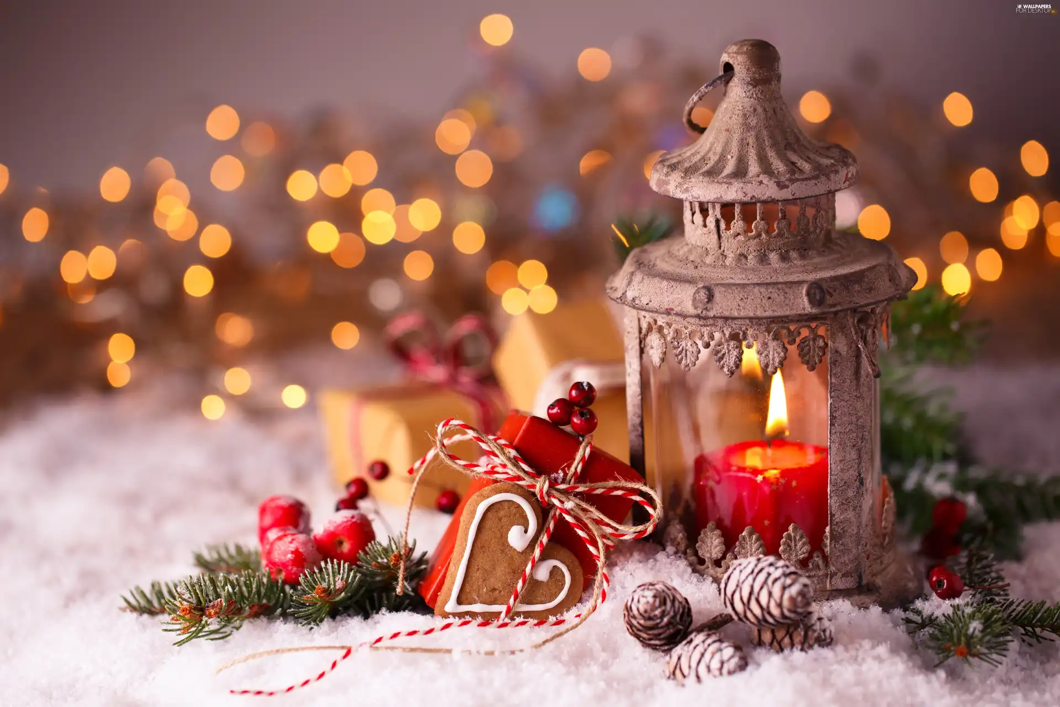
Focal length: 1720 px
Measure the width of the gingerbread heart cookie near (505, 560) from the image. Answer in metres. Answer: 0.057 metres
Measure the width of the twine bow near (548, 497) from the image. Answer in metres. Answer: 0.099 metres
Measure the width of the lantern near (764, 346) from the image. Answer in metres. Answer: 0.104 metres
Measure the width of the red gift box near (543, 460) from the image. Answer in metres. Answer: 0.074 metres
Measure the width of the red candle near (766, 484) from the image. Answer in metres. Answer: 0.059 metres
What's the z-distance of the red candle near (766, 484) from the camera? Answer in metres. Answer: 0.702 metres
